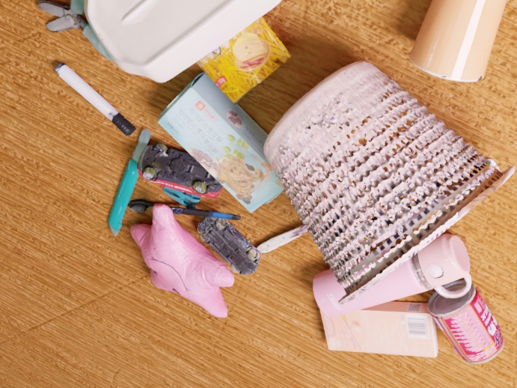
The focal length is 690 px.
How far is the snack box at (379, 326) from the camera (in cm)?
97.6
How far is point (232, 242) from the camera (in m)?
0.960
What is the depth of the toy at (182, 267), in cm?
100.5
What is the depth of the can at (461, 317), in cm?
89.3
